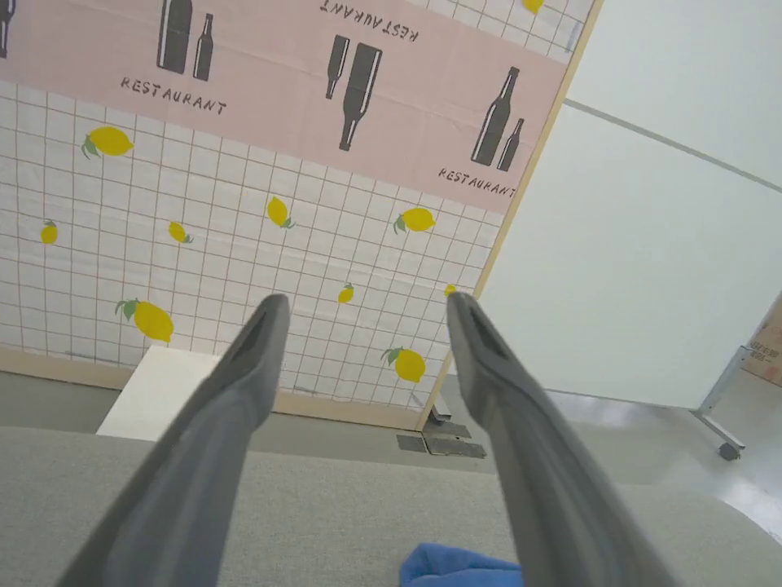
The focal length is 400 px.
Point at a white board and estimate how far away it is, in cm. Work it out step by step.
Location: (654, 249)
Opposite edges: (592, 394), (695, 157)
Size in pixels = √((695 − 592)² + (394 − 157)²) = 258 px
Actual size ≈ 78.7 cm
Depth = focal length × actual size ÷ size in pixels = 400 × 78.7 ÷ 258 = 122.0 cm
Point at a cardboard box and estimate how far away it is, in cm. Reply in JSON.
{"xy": [777, 355], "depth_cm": 219.0}
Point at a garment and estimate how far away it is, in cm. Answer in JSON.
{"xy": [440, 565], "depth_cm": 32.2}
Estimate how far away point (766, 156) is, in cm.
106.1
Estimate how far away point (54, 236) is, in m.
0.752
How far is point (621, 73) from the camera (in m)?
0.929
